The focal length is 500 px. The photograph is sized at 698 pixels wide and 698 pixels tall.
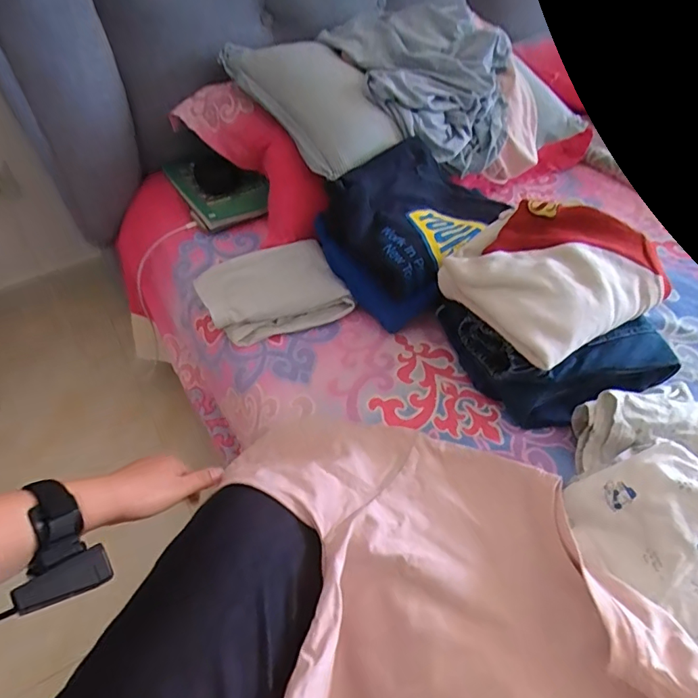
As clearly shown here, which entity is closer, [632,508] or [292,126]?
[632,508]

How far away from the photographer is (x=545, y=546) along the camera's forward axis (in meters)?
0.463

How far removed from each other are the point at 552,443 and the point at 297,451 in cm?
28.4

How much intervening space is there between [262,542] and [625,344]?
442 mm

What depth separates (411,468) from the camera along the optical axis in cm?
54.0

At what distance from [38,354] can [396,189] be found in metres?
1.008

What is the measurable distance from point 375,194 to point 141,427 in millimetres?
764

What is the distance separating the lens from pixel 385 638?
448mm

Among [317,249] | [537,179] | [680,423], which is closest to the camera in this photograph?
[680,423]

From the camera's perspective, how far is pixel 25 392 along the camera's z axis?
1.182 meters

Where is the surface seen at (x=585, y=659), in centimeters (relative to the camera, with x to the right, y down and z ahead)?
(19.0, 25.0, 40.4)

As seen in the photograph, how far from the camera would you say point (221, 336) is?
680mm

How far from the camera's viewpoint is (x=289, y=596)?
1.431 ft

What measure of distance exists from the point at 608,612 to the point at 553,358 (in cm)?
22.7

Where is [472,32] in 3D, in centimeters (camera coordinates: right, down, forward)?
(19.4, -49.6, 78.7)

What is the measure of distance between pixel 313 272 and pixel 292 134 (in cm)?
19.0

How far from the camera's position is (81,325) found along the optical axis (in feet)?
3.974

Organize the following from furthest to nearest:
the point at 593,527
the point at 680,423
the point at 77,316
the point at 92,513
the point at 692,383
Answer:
the point at 77,316 > the point at 692,383 > the point at 680,423 > the point at 593,527 > the point at 92,513

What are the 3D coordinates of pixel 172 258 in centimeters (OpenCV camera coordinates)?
(-30.6, -15.6, 86.9)

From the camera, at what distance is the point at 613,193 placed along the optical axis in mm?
886

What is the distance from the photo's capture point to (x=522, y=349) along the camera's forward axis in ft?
1.685

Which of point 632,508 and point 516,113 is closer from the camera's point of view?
point 632,508

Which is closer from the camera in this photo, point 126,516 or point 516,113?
point 126,516
